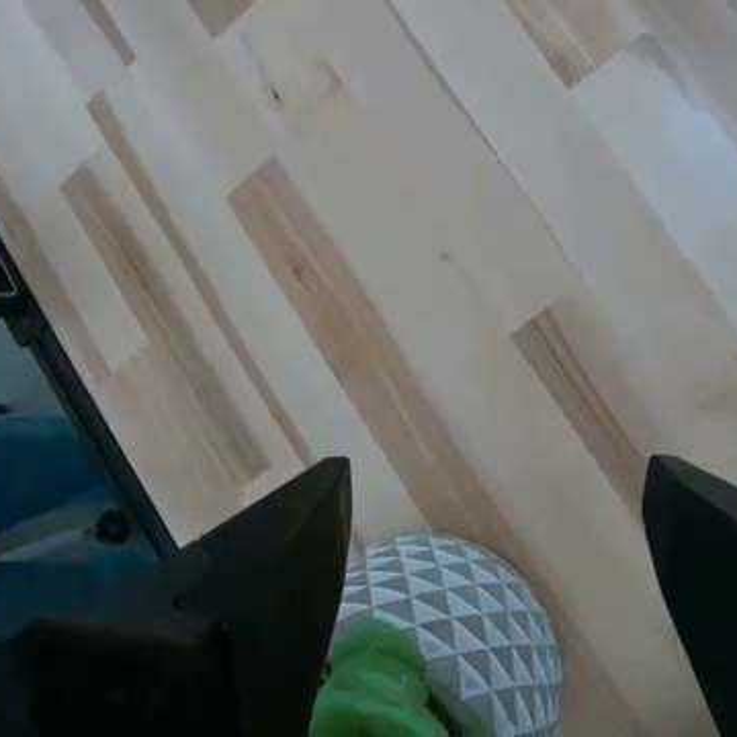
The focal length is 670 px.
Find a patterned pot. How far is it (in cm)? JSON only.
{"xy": [428, 582], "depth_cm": 26.9}
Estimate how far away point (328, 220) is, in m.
0.351
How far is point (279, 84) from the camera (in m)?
0.354
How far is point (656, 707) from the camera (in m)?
0.319
